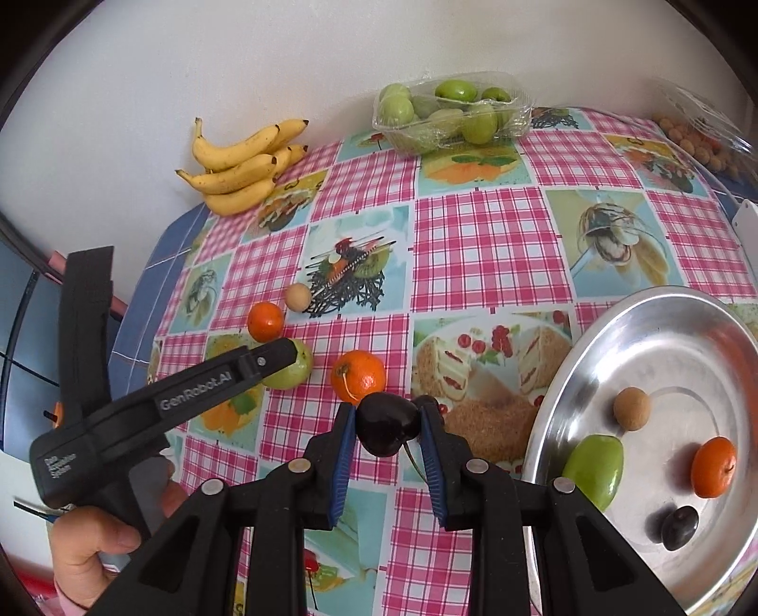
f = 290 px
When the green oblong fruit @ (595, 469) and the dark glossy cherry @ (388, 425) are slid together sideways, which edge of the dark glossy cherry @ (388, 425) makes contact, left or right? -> right
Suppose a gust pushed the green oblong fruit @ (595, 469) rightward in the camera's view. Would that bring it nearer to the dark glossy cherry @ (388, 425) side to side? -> no
